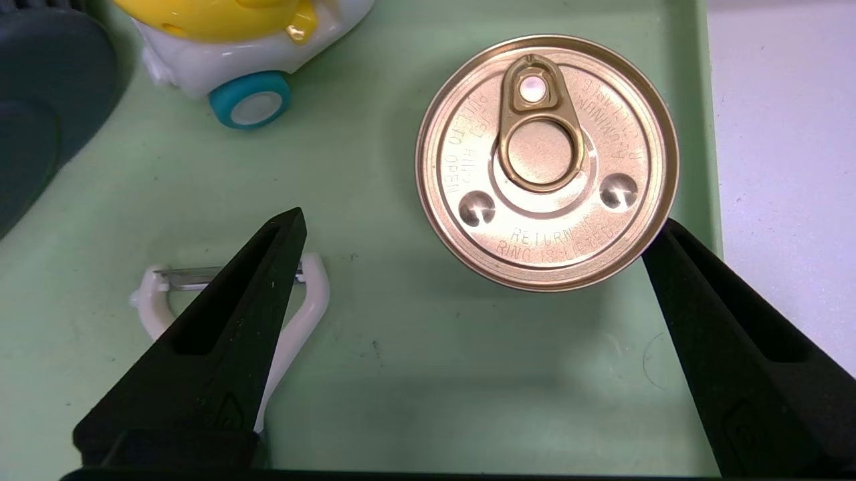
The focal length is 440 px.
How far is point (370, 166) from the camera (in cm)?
15.6
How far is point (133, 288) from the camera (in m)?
0.159
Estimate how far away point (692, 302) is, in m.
0.096
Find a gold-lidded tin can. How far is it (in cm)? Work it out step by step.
Location: (548, 141)
Opposite edges: (416, 163), (678, 163)
Size in the image = 678 - 416 = 262 px
Actual size: about 6.7 cm
Depth = focal length * actual size / size in the image = 440 * 6.7 / 262 = 11.3 cm
